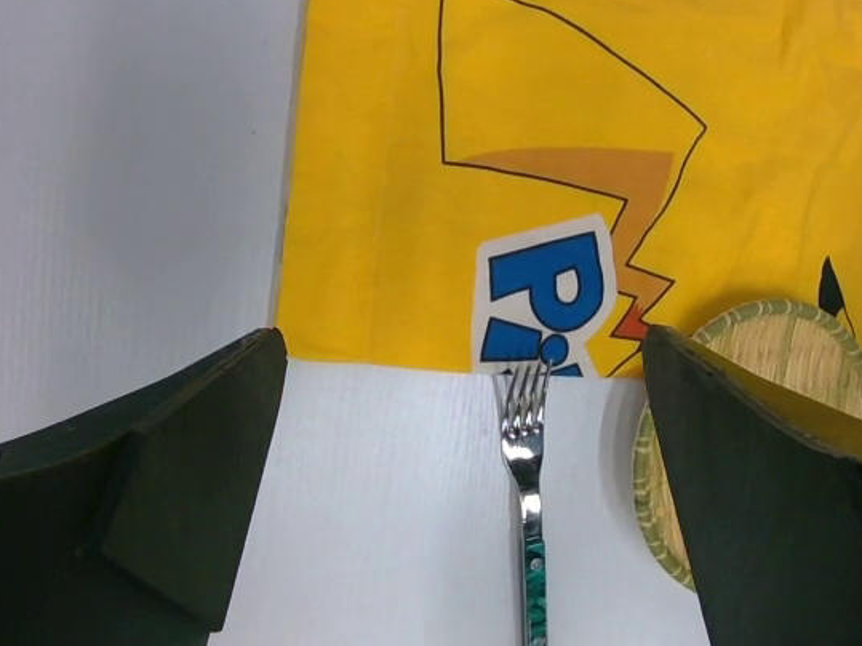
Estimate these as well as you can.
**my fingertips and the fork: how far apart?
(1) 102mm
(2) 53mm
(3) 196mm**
3

